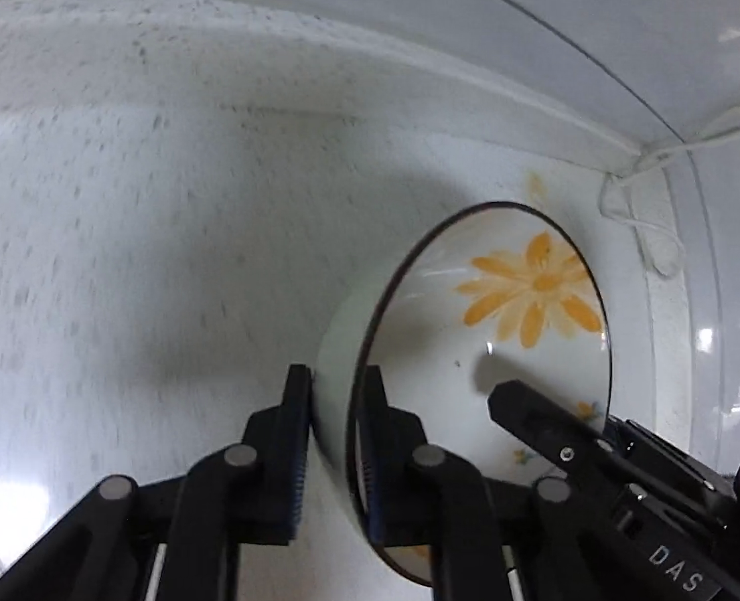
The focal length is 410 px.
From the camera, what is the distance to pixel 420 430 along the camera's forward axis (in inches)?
3.65

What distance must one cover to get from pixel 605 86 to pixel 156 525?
26.2 cm

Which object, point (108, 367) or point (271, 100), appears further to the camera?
point (271, 100)

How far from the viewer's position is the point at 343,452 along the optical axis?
0.093 m

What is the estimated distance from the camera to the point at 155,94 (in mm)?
118

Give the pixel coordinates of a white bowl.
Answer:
(481, 326)

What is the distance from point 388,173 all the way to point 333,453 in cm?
13.5

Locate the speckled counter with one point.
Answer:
(39, 253)

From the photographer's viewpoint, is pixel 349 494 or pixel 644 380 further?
pixel 644 380

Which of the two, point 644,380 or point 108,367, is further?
point 644,380

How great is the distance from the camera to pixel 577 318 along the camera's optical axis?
0.156m

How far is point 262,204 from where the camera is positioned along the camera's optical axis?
0.154 meters

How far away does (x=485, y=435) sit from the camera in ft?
0.526

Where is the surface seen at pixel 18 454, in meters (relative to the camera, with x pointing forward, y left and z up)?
(0.094, 0.117, -0.056)

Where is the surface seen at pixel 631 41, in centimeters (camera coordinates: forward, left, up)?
(13.2, -12.4, 11.4)

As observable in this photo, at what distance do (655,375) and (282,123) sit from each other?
1.547 ft

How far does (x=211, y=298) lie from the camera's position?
5.53 inches

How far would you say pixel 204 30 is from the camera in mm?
97

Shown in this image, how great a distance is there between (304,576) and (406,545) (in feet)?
0.366
